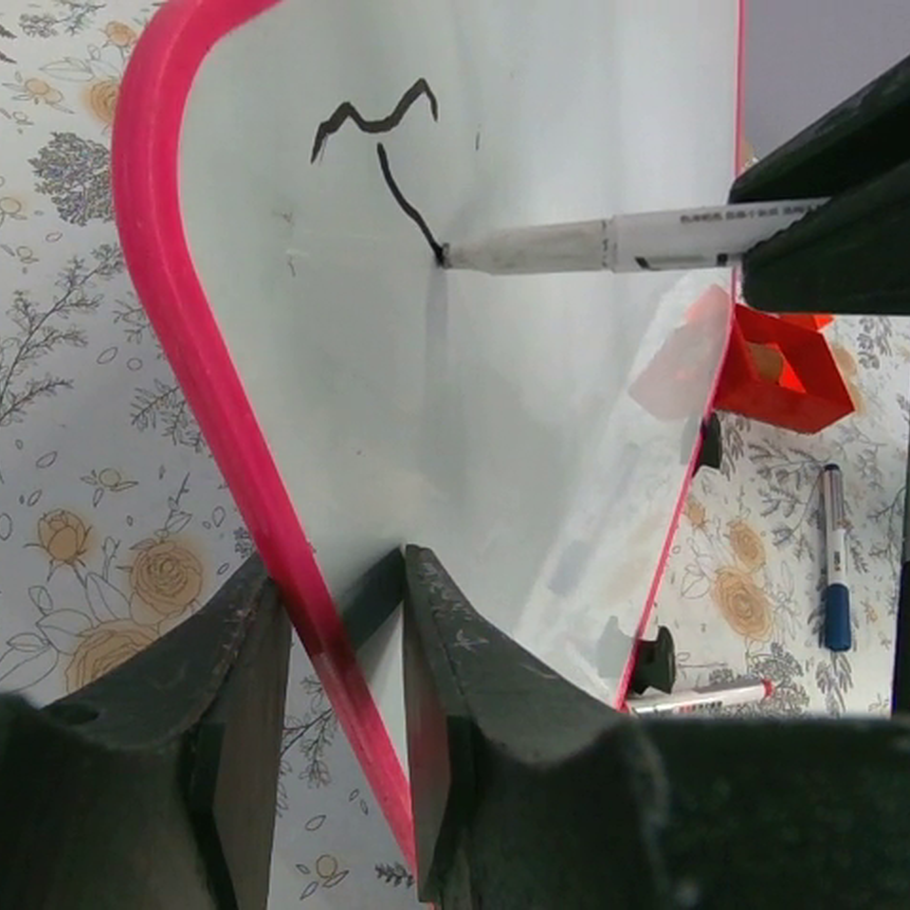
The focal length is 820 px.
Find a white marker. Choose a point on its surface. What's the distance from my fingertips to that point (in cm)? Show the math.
Where the fingertips would meet: at (342, 566), depth ≈ 14.9 cm
White marker: at (689, 237), depth ≈ 13.5 cm
Ahead = object depth − fingertip depth = 13.5 − 14.9 = -1.4 cm
Right of the fingertips ≈ 5.8 cm
Down from the fingertips ≈ -5.6 cm
Straight-line distance = √(ahead² + right² + down²) = √((-1.4)² + 5.8² + (-5.6)²) = 8.2 cm
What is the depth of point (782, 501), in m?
0.496
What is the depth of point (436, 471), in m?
0.156
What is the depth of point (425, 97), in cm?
13.7
